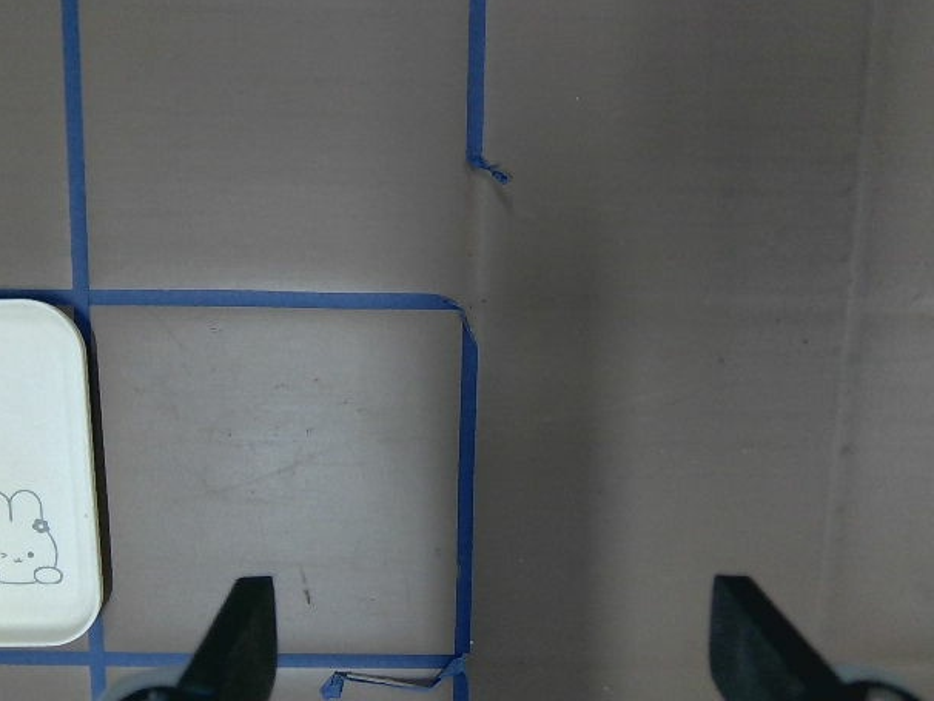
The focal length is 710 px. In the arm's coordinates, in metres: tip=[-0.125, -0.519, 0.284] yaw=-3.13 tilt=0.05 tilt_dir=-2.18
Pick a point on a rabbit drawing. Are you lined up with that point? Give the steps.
Rabbit drawing: pixel (10, 540)
Where the gripper would land: (455, 391)
Offset right in the picture ~ -0.288 m
Offset up in the picture ~ -0.090 m
Picture right, in the arm's axes = (cos(yaw), sin(yaw)) = (cos(-3.13), sin(-3.13)) = (-1.000, -0.012)
Picture up, in the arm's axes = (-sin(yaw), cos(yaw)) = (0.012, -1.000)
Move = offset right * picture right + offset up * picture up = -0.288 * (-1.000, -0.012) + (-0.090) * (0.012, -1.000) = (0.287, 0.093) m
New position = tip + move = (-0.125, -0.519) + (0.287, 0.093) = (0.162, -0.426) m
Distance to move = sqrt(0.287**2 + 0.093**2) = 0.302 m
Lined up (within 0.02 m)? 0.302 >= 0.02, so no
